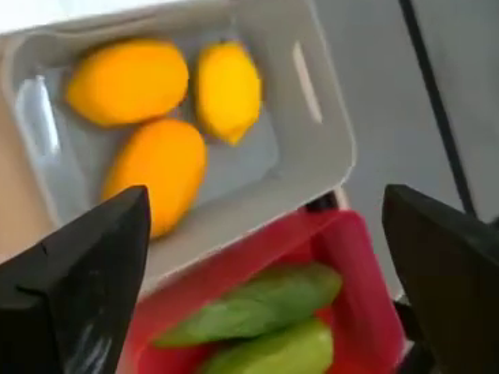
Prompt: State whether the grey basket at <322, 142> appears left or right of the gripper. Tell me briefly.
Response: Right, judging by the image.

Prompt: would 90mm of forward travel leave the gripper short of the grey basket at <322, 142>
(Y/N)
Response: Y.

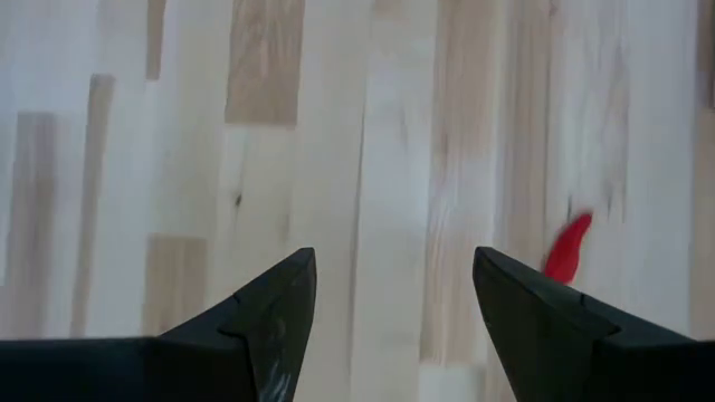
Prompt: State whether the small red chili at <568, 248> appears left or right of the gripper. Tell me briefly.
Response: Right, judging by the image.

